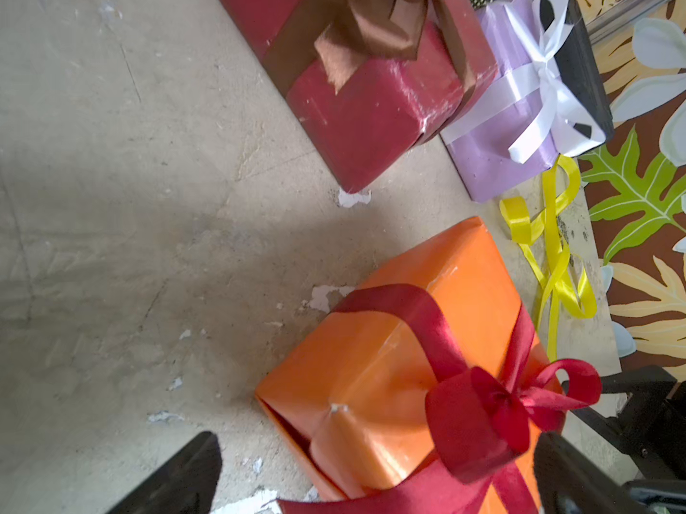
Moving the gripper left: does that take it toward the orange box at (x=341, y=398)?
Answer:
Yep
To put the orange box at (x=341, y=398) where the tied white bow at (x=563, y=113) is, should it go right or left in the photo?
Answer:
right
Is the yellow ribbon at (x=556, y=291) within 0.99 m of the gripper's fingertips by straight-line distance?
Answer:
Yep
Based on the image, should the gripper go right or left to steer clear of the tied brown bow at (x=328, y=24)?
Answer:
right
Would the fingertips stop short of the tied white bow at (x=563, y=113) with the gripper advancing 0.17 m?
Answer:
Yep
To be placed on the yellow ribbon at (x=556, y=291), does the orange box at (x=341, y=398) have to go down or up in the frame?
Answer:
up
